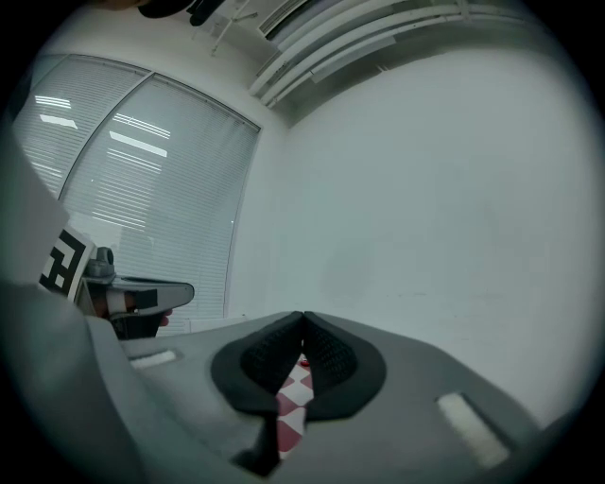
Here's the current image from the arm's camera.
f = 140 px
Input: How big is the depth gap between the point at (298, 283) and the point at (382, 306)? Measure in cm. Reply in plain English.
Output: Roughly 30.4 cm farther from the camera.
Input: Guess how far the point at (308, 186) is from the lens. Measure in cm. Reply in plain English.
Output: 86.2 cm from the camera.
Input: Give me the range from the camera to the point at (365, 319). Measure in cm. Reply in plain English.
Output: I'd estimate 49.2 cm.
